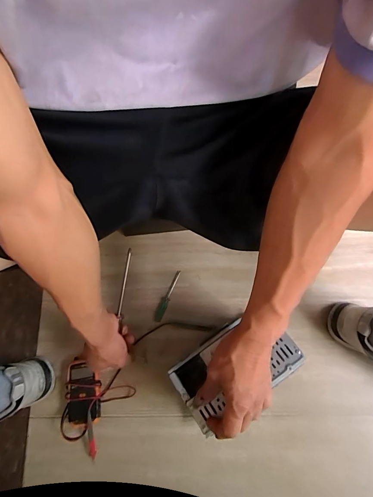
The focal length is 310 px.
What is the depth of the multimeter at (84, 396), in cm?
60.1
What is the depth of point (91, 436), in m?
0.57
